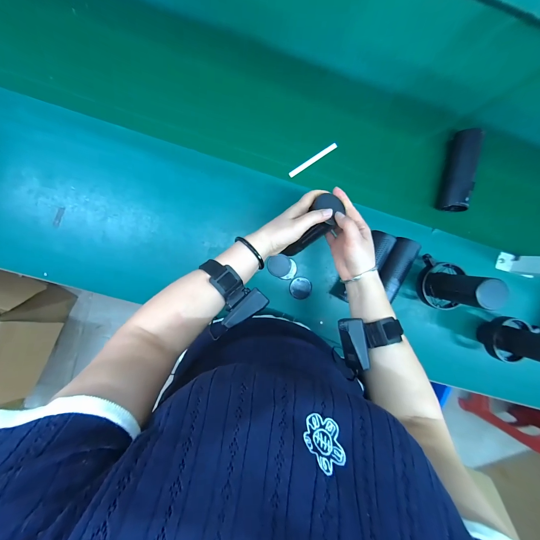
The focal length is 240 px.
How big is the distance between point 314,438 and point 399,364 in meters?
0.21

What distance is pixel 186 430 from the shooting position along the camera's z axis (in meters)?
0.16

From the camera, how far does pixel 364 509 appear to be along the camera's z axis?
151 millimetres

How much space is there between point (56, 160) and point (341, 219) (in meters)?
0.57

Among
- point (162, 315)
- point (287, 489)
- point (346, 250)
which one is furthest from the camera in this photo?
point (346, 250)

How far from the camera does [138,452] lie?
0.475 ft

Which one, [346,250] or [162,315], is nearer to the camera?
[162,315]

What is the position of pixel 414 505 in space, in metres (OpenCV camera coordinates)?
(0.097, 0.157, 0.161)

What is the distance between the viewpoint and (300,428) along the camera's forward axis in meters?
0.17

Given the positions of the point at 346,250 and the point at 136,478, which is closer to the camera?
the point at 136,478

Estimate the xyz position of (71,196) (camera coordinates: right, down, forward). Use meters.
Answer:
(-0.409, -0.151, 0.496)

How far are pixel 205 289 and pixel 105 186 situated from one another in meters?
0.37

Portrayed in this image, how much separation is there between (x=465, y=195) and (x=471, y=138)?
0.12m

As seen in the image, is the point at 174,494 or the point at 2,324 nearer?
the point at 174,494

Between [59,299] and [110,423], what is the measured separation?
1.16m

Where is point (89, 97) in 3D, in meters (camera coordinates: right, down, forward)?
(-0.380, -0.365, 0.509)

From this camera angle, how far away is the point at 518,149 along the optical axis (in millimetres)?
892

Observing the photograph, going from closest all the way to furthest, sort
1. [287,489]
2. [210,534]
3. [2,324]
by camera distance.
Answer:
[210,534]
[287,489]
[2,324]

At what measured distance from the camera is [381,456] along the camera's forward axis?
179 millimetres

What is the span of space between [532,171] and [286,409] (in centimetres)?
122.5

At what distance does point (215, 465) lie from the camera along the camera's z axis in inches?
5.59

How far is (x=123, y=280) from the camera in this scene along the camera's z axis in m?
0.51

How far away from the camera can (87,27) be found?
49.7cm
